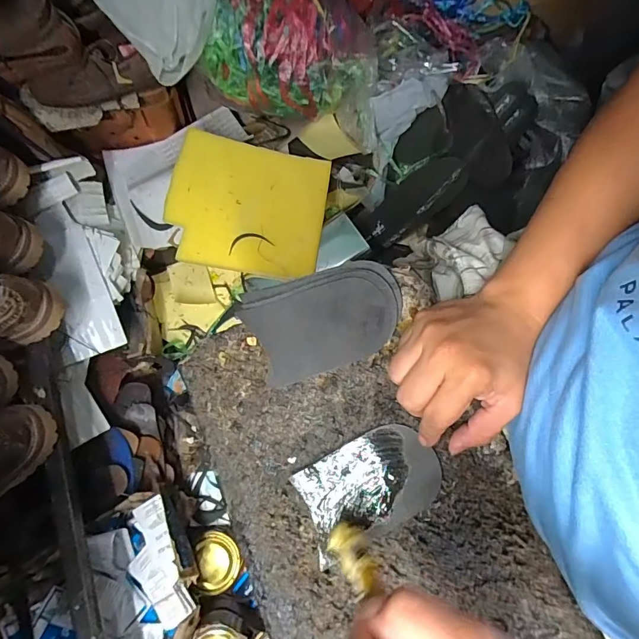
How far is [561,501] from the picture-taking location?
0.895 ft

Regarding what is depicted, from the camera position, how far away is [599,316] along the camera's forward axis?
0.253 meters

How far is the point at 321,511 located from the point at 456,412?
0.483ft

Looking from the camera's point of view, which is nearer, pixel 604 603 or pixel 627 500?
pixel 627 500

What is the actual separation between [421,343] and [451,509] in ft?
0.468

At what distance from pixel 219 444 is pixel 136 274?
49.0cm

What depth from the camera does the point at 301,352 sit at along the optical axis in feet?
1.214

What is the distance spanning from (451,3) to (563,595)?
887 mm

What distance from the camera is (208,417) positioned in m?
0.386

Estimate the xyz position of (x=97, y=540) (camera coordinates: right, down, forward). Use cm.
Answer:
(-33.9, 33.7, 62.8)

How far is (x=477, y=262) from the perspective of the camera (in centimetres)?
38.1

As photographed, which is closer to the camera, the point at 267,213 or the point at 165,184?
the point at 267,213

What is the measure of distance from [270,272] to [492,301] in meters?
0.463

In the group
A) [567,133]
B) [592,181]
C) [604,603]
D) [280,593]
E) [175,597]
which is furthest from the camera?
[567,133]

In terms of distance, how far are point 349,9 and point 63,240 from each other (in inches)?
24.20

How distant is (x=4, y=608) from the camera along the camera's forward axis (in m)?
0.626

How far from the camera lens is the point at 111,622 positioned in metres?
0.637

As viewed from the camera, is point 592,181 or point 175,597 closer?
point 592,181

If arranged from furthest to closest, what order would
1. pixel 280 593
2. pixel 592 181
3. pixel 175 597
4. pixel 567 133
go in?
pixel 567 133 > pixel 175 597 > pixel 280 593 > pixel 592 181

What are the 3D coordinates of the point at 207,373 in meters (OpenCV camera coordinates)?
(-0.106, 0.051, 0.389)

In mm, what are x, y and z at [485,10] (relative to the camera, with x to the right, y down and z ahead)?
(306, -569, 759)

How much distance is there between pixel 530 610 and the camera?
321 millimetres

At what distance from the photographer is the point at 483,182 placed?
2.668 ft
